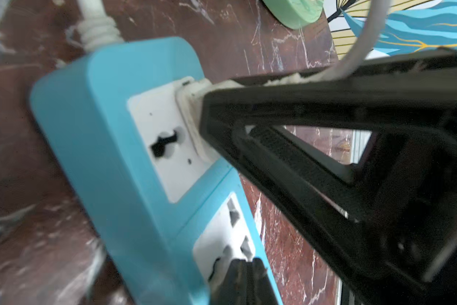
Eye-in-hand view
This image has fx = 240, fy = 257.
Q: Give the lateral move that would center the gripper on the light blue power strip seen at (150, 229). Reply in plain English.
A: The left/right gap between the gripper fingers and the light blue power strip seen at (150, 229) measures 2.8 cm to the left.
